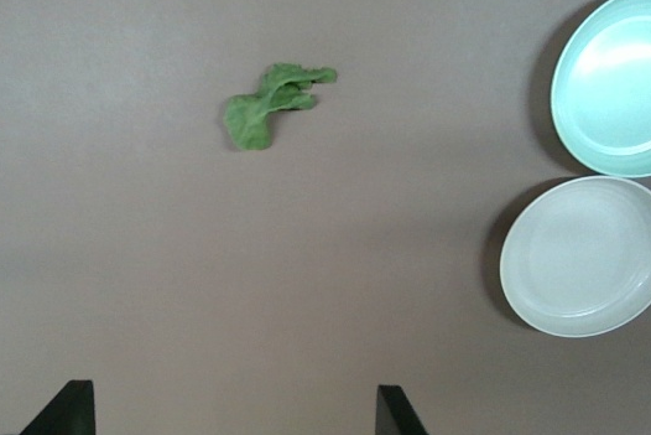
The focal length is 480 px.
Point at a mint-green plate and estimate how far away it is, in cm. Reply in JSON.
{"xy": [604, 88], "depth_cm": 52.0}
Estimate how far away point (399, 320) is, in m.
0.605
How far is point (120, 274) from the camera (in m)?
0.602
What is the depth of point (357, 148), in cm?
55.4
